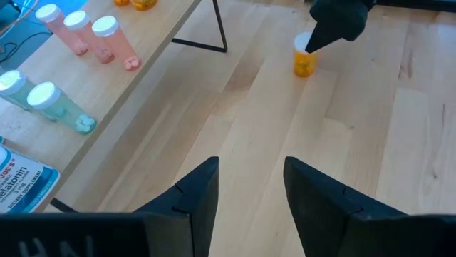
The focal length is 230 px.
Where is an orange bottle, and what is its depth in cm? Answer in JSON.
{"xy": [306, 60], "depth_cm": 38.7}
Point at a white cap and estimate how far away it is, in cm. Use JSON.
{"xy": [43, 96], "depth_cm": 20.6}
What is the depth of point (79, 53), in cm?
32.3
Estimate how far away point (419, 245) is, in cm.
3.7
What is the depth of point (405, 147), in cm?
33.8
